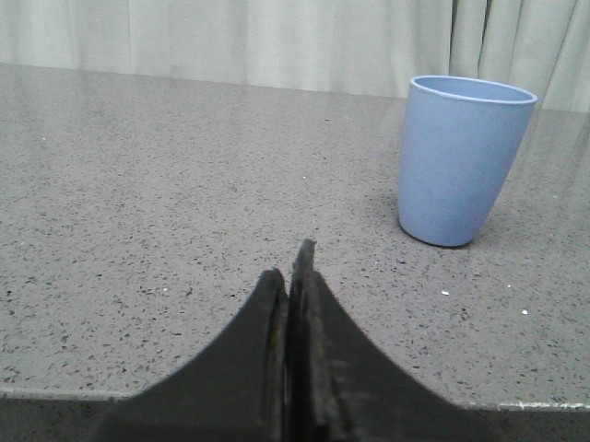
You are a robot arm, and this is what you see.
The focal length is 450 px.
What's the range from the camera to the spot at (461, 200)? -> About 11.6 in
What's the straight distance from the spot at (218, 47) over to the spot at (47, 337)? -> About 24.0 in
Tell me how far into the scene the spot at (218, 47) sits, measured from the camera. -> About 28.8 in
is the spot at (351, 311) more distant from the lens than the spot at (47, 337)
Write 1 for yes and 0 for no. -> 1
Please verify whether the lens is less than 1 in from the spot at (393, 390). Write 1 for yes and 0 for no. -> 0
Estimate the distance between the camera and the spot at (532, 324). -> About 9.8 in
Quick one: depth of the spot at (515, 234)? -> About 13.6 in
